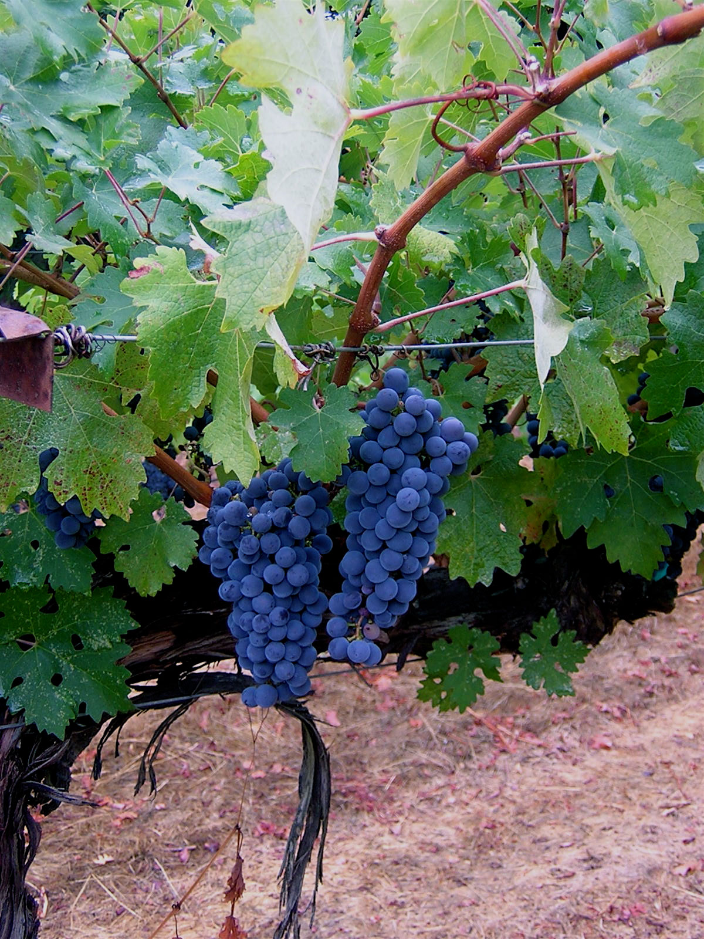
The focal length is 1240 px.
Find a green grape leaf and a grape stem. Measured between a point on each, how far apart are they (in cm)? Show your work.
Green grape leaf: at (195, 353), depth: about 78.7 cm
Grape stem: at (450, 304), depth: about 82.2 cm
Gap across the image: about 16.8 cm
Depth gap = 82.2 - 78.7 = 3.5 cm
Distance = sqrt(gap across the image^2 + depth gap^2) = sqrt(16.8^2 + 3.5^2) = 17.2 cm
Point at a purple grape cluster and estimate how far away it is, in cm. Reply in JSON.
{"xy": [392, 512], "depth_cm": 82.7}
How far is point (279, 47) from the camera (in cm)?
65.5
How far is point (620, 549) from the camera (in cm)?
105.0
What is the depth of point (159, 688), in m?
1.072
